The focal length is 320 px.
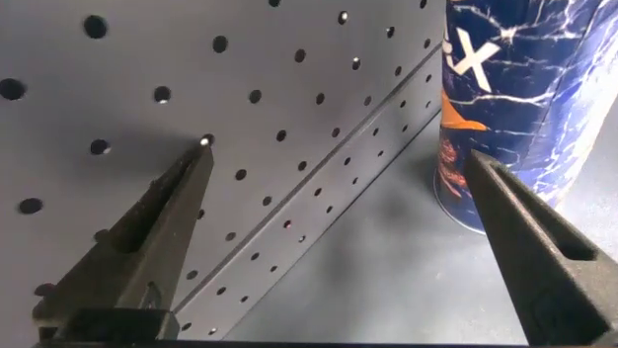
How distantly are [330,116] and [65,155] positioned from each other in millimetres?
103

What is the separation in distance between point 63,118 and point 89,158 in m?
0.014

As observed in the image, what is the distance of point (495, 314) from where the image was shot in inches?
6.12

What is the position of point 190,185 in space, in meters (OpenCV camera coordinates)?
(-0.038, 0.004, 0.104)

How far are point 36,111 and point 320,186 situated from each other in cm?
12.4

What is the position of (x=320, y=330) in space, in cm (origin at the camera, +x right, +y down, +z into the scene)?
(0.6, 8.5, 17.3)

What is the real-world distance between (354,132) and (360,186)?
0.044m

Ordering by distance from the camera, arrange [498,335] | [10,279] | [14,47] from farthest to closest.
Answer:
[498,335] → [10,279] → [14,47]

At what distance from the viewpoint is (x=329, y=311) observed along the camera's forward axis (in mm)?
177

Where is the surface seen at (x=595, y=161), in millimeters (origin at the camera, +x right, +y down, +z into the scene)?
(164, -7, 181)

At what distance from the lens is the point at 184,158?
4.34 inches

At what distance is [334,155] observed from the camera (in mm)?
170

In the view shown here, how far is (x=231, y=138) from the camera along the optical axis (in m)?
0.124

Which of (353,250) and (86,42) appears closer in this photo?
(86,42)

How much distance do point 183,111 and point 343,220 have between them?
0.128 m

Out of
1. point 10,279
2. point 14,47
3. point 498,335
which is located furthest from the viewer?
point 498,335

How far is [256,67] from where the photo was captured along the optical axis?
115 mm

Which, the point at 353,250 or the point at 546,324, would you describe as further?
the point at 353,250

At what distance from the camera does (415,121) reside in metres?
0.209

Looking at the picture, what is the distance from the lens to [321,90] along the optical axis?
140 mm

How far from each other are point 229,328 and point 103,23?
0.551 ft

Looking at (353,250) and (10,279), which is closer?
(10,279)

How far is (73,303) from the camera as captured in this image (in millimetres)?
67
